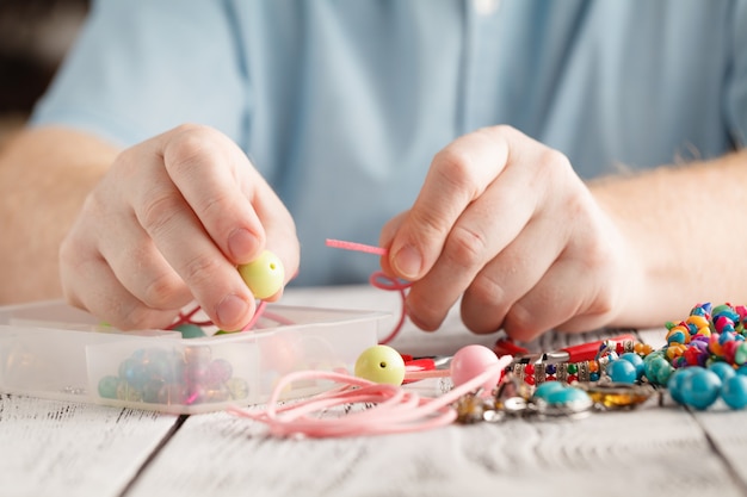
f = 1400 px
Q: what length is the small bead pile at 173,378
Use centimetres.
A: 6.0 centimetres
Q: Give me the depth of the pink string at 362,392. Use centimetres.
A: 58.1 centimetres
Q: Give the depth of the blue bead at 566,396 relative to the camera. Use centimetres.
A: 54.5 centimetres
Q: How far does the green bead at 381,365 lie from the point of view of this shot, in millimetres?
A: 597 millimetres
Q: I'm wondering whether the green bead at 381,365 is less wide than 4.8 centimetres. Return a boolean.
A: True
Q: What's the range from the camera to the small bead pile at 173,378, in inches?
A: 22.8 inches
